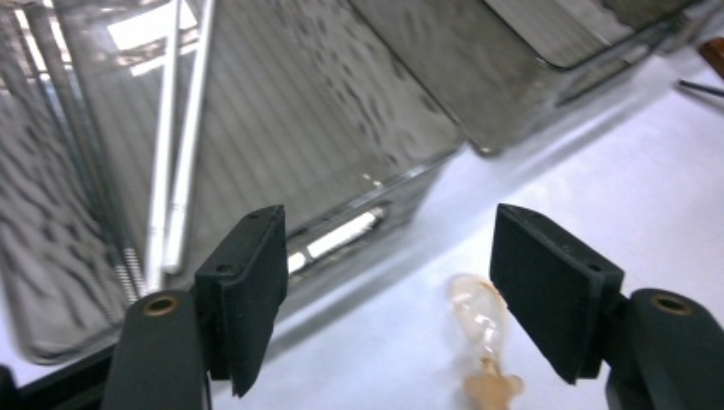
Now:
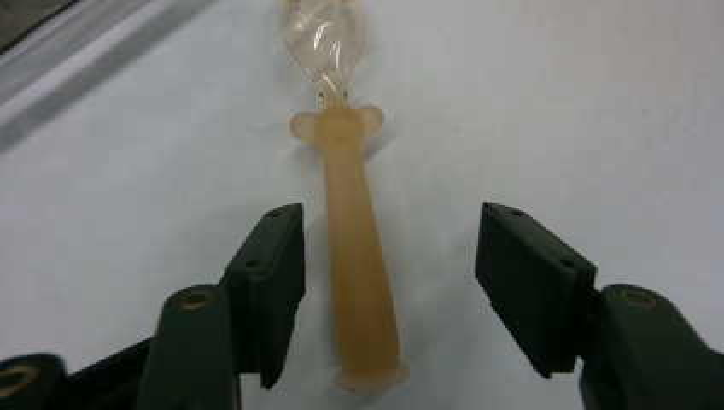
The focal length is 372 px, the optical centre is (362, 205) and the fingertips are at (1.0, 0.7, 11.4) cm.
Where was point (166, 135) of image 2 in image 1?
[367, 369]
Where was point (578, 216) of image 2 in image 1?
out of view
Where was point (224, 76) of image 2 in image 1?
[408, 329]
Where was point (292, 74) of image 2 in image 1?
[453, 333]
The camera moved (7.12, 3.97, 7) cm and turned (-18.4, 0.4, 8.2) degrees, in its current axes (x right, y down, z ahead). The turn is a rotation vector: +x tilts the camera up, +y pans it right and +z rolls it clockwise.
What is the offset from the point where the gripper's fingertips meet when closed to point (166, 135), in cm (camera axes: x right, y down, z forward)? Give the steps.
In image 1: (367, 369)
Lens distortion: small
With the camera's turn undone = (367, 369) rotated by (18.4, -0.4, -8.2) degrees = (377, 238)
Parallax in x = 377 - 166 = 211 px
Pixels from centre = 377 - 362 = 15 px
Depth = (focal length * move right - pixels from centre * move ahead) / parallax = (372 * 7.12 - 15 * 7) / 211 = (2648.64 - 105) / 211 = 2543.64 / 211 = 12.1 cm
Right of the camera = (x - centre x) * depth / focal length = (166 - 362) * 12.1 / 372 = -6.4 cm
Down from the camera = (y - centre y) * depth / focal length = (135 - 205) * 12.1 / 372 = -2.3 cm
From the fingertips = (right, down, depth) - fingertips = (-6.4, -2.3, 12.1) - (1.0, 0.7, 11.4) = (-7.4, -3.0, 0.7) cm
Would the fingertips close on that exact spot? no
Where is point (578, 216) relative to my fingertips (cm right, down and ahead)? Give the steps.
In image 1: out of view, so can't triangulate
Depth by eye ≈ 12.4 cm
Right of the camera = (x - centre x) * depth / focal length = (578 - 362) * 12.4 / 372 = 7.2 cm
Down from the camera = (y - centre y) * depth / focal length = (216 - 205) * 12.4 / 372 = 0.4 cm
From the fingertips = (right, down, depth) - fingertips = (7.2, 0.4, 12.4) - (1.0, 0.7, 11.4) = (6.2, -0.3, 1.0) cm
Would the fingertips close on that exact spot? no
